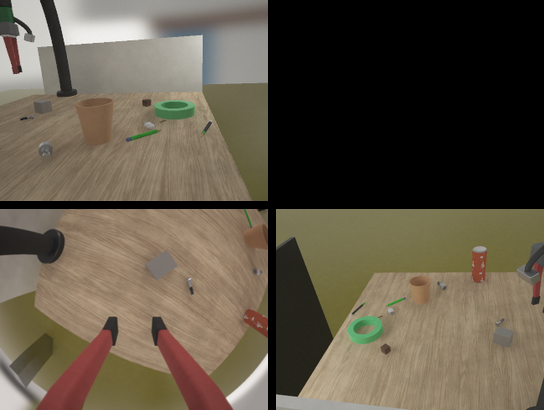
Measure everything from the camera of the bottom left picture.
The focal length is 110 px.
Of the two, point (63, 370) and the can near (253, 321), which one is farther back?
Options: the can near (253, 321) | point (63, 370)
point (63, 370)
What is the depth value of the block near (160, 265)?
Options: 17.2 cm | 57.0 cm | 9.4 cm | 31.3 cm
17.2 cm
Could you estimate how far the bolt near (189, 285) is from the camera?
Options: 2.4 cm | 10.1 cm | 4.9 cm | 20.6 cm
20.6 cm
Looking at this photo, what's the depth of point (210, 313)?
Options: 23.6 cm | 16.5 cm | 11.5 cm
23.6 cm
